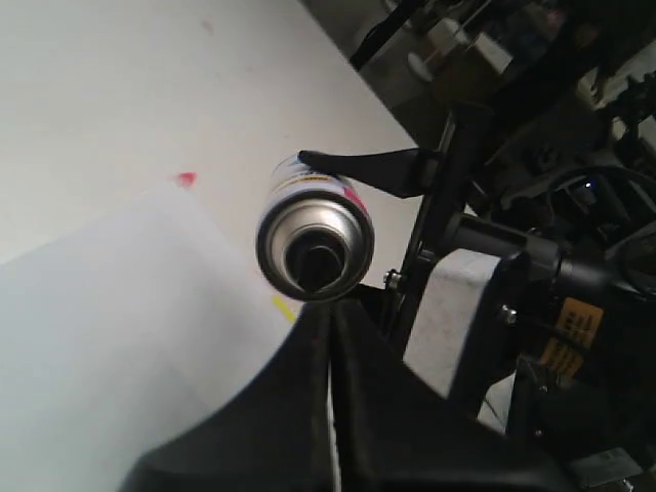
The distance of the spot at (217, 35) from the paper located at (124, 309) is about 16.0 in.
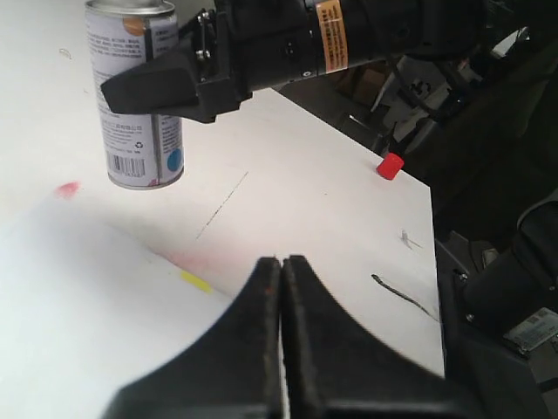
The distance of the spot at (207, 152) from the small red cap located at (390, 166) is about 13.5 in.
